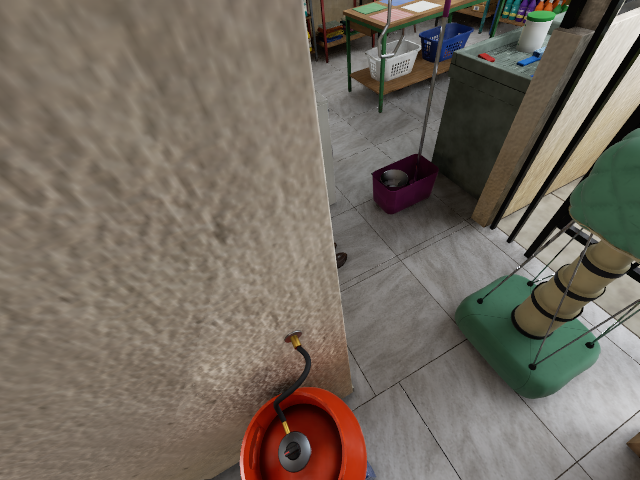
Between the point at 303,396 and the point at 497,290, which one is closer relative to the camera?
the point at 303,396

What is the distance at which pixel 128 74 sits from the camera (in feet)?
0.685

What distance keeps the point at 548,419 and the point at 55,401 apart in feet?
5.837

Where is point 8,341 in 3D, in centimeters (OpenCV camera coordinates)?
(-34.7, 11.3, 31.6)

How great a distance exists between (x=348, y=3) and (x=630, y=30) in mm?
4121

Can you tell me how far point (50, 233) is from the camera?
0.259 meters

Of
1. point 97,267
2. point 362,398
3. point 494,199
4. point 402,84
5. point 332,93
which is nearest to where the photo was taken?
point 97,267

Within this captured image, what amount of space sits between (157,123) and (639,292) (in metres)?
2.400

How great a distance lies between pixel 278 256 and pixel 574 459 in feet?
5.412

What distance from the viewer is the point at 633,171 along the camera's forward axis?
0.661 m

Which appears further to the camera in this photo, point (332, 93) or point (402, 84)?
point (332, 93)

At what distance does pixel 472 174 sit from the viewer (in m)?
2.100

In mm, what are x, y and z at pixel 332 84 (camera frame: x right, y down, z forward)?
(162, -2015, 3674)

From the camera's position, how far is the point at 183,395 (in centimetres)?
60.3

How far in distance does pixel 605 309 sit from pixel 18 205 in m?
2.293

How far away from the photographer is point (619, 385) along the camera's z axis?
1343 mm

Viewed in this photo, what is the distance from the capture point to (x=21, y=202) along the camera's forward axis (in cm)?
23.2

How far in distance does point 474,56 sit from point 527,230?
117.8 cm

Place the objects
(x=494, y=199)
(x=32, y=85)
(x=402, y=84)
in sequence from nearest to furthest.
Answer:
(x=32, y=85), (x=494, y=199), (x=402, y=84)

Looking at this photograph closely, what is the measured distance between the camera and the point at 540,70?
50.26 inches

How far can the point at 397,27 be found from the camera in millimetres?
2550

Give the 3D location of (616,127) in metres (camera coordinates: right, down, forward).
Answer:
(1.949, -0.739, 1.863)

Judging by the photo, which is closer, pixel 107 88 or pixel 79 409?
pixel 107 88
